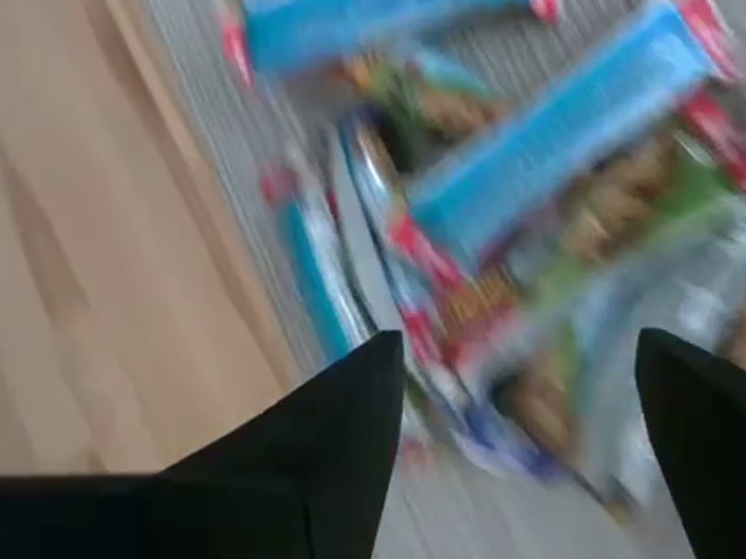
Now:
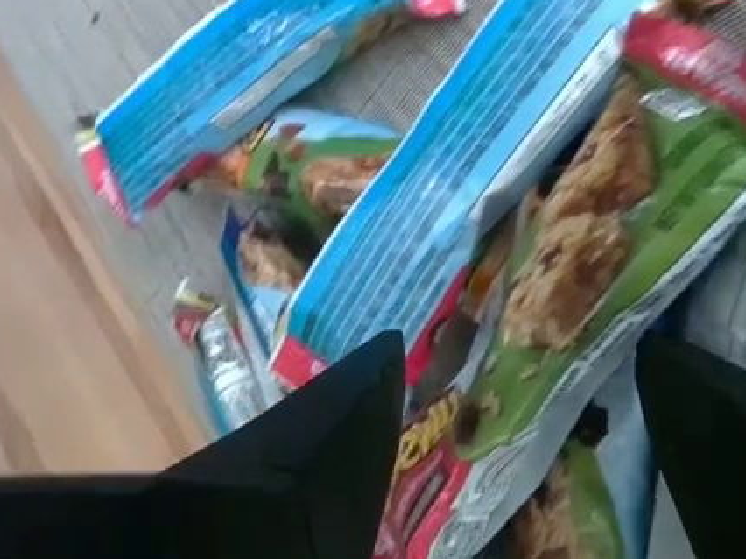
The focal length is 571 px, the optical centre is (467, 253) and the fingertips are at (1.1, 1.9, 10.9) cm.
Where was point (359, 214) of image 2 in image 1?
[486, 148]
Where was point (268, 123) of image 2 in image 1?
[391, 49]
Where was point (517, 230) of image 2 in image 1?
[578, 188]
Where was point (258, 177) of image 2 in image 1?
[382, 90]
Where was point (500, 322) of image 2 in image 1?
[559, 241]
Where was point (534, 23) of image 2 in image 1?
[624, 62]
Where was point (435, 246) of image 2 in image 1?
[529, 184]
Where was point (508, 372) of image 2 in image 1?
[564, 274]
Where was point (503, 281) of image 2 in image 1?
[566, 218]
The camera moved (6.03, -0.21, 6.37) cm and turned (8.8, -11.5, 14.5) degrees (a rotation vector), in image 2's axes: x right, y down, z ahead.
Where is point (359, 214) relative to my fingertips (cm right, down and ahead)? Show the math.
In image 1: (486, 148)
Lens distortion: small
With the camera's turn undone = (486, 148) rotated by (-8.8, 11.5, -14.5) degrees = (584, 219)
Shift in x = 584 - 359 = 225 px
Pixels from centre = 584 - 467 = 117 px
Depth = (focal length × move right - pixels from centre × move ahead) / shift = (571 × 6.03 - 117 × 6.37) / 225 = (3443.13 - 745.29) / 225 = 2697.84 / 225 = 12.0 cm
Right of the camera = (x - centre x) × depth / focal length = (359 - 467) × 12.0 / 571 = -2.3 cm
Down from the camera = (y - centre y) × depth / focal length = (214 - 253) × 12.0 / 571 = -0.8 cm
Offset = (right, down, depth) - fingertips = (-2.3, -0.8, 12.0) - (1.1, 1.9, 10.9) = (-3.4, -2.7, 1.1) cm
If I closed now, would that point be between the fingertips? no
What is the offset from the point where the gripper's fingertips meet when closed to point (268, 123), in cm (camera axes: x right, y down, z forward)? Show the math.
In image 1: (391, 49)
Lens distortion: small
With the camera's turn undone = (391, 49) rotated by (-8.8, 11.5, -14.5) degrees = (470, 155)
Shift in x = 470 - 268 = 202 px
Pixels from centre = 470 - 467 = 3 px
Depth = (focal length × move right - pixels from centre × move ahead) / shift = (571 × 6.03 - 3 × 6.37) / 202 = (3443.13 - 19.11) / 202 = 3424.02 / 202 = 17.0 cm
Right of the camera = (x - centre x) × depth / focal length = (268 - 467) × 17.0 / 571 = -5.9 cm
Down from the camera = (y - centre y) × depth / focal length = (123 - 253) × 17.0 / 571 = -3.9 cm
Offset = (right, down, depth) - fingertips = (-5.9, -3.9, 17.0) - (1.1, 1.9, 10.9) = (-7.0, -5.8, 6.1) cm
If I closed now, would that point be between the fingertips? no
